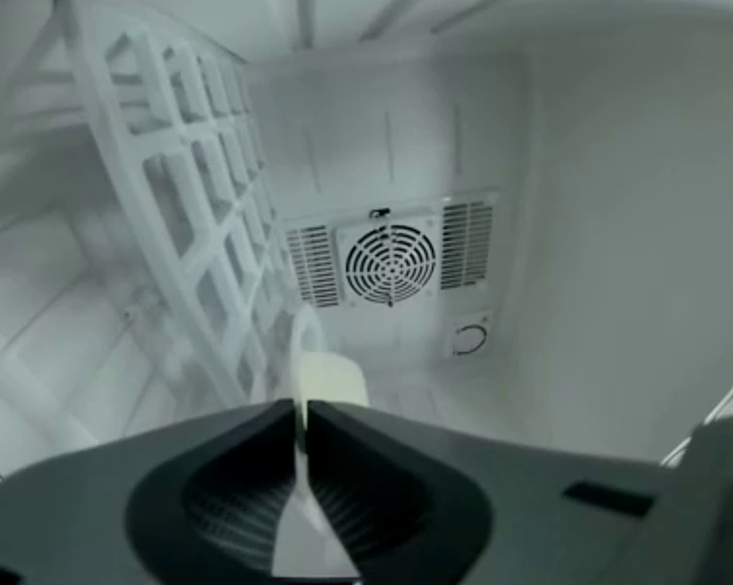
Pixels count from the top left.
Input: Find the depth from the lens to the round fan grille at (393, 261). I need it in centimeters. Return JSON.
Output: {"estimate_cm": 25.6}
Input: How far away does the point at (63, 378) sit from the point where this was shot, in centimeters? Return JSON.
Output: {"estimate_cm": 14.1}
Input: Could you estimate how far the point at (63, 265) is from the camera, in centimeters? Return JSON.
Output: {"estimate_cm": 14.7}
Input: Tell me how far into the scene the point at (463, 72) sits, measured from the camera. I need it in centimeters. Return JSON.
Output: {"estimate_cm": 18.2}
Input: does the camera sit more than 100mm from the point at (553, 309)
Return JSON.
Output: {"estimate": true}
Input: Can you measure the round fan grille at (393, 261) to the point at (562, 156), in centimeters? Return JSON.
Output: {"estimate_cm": 15.8}
